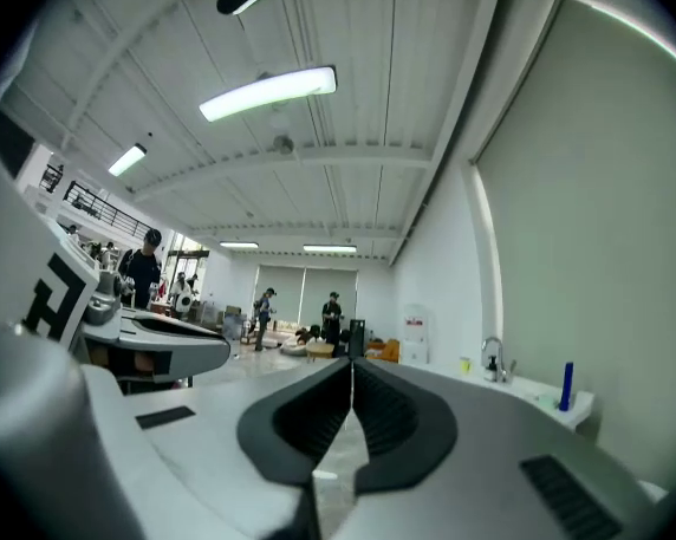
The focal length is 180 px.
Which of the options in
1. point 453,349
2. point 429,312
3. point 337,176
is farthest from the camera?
point 337,176

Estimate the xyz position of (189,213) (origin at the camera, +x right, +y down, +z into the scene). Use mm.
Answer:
(-3398, -1279, 3344)

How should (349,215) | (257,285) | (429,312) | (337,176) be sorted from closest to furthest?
1. (429,312)
2. (337,176)
3. (349,215)
4. (257,285)

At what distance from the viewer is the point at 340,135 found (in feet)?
5.33

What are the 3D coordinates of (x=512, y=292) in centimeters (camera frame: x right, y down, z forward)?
(113.9, 15.0, 85.5)

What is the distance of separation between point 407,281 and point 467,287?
2137mm

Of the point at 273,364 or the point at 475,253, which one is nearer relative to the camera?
the point at 475,253

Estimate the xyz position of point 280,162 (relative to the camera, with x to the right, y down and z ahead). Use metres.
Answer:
(-0.669, -1.223, 1.815)

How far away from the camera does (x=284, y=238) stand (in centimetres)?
418.4

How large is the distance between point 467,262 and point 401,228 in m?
2.32

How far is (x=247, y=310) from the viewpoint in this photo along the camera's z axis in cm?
502.1

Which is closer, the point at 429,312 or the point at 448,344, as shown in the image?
the point at 448,344

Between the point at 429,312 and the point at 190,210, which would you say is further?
the point at 190,210

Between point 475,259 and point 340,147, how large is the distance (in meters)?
1.75

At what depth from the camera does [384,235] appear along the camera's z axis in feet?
11.31

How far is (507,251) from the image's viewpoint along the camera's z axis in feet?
3.03

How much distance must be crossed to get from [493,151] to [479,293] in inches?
45.59

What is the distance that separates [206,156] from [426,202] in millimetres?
3153

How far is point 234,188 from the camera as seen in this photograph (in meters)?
2.57

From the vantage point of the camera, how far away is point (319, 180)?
2336mm

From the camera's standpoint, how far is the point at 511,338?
0.81 metres

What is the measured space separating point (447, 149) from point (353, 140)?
1031 millimetres

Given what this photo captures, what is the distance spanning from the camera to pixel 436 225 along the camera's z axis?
1.94 m
